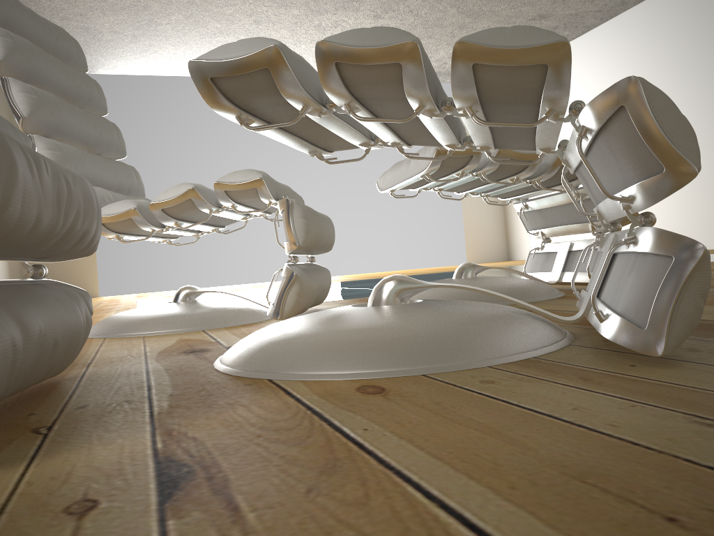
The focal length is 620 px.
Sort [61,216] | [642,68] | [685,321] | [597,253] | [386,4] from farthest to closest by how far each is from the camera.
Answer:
1. [642,68]
2. [386,4]
3. [597,253]
4. [61,216]
5. [685,321]

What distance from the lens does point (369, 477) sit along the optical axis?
382 mm

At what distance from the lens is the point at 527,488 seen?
1.13ft

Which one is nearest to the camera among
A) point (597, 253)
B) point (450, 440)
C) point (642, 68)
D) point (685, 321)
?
point (450, 440)

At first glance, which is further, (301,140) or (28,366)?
(301,140)

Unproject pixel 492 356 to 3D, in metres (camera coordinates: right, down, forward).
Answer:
(0.16, 0.13, 0.74)

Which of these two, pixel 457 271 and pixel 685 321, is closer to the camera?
pixel 685 321

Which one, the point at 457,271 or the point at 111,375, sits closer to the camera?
the point at 111,375

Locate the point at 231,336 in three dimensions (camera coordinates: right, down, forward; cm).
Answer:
(-27, 19, 133)

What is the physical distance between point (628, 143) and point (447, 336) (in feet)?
0.99

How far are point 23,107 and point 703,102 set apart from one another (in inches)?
222

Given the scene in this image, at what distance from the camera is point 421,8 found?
18.9 ft

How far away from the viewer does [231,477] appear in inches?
15.9

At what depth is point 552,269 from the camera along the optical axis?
6.21 feet

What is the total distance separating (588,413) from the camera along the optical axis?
1.60 feet

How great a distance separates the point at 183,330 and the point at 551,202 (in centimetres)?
112

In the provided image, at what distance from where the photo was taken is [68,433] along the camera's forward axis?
1.84 ft

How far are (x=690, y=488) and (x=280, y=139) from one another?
824 mm

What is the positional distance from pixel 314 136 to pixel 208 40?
18.3 feet

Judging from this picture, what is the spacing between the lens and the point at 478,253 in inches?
328

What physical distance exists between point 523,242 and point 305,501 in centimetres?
811

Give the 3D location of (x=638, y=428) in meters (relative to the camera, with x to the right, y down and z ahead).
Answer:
(0.20, 0.13, 0.44)

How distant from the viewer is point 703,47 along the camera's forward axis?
544cm
